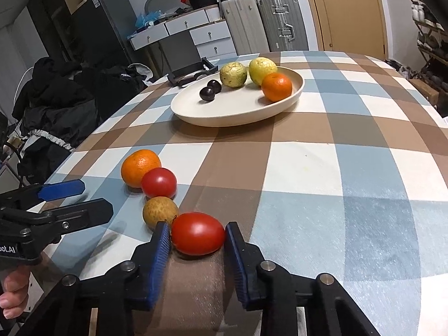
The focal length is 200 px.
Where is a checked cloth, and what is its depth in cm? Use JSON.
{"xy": [336, 184], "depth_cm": 13.5}
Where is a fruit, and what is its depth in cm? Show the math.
Location: (141, 162)
Endpoints: (124, 181), (153, 152)
Size in the image = sqrt((153 - 124)**2 + (181 - 152)**2) = 41 px
Real size ~ 4.3 cm
Distance from the camera = focal length * real size / size in the image = 200 * 4.3 / 41 = 21.0 cm
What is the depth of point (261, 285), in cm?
6.9
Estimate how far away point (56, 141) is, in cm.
63.0
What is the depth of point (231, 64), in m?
0.297
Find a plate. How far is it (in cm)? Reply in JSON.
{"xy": [236, 106], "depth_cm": 27.5}
